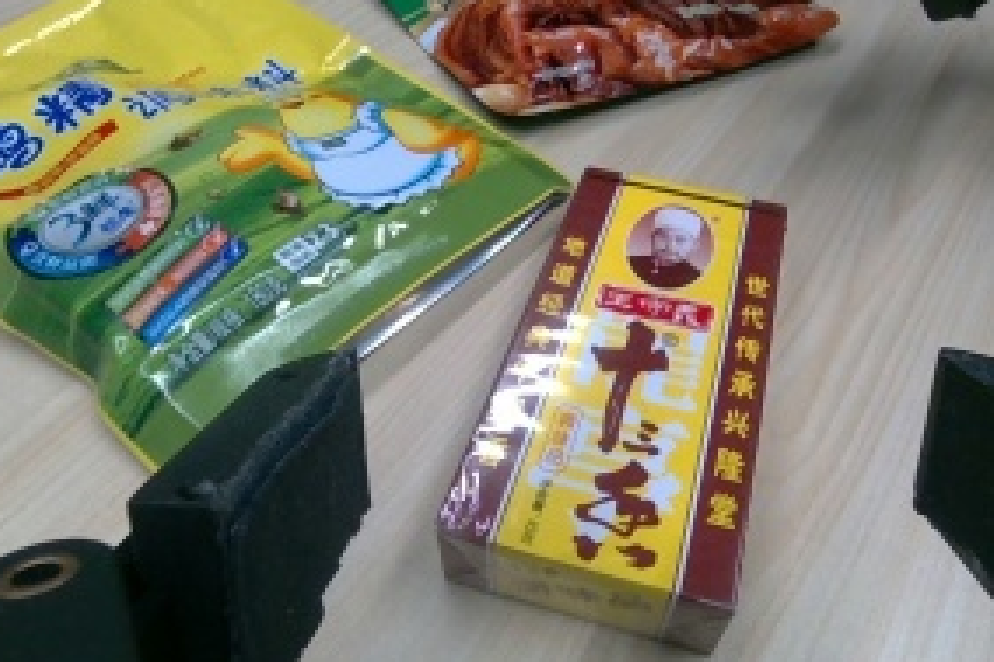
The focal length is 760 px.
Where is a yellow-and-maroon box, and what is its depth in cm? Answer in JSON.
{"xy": [600, 495], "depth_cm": 15.2}
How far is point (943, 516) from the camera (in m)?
0.092
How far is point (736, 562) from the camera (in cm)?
14.5
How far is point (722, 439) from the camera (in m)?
0.162
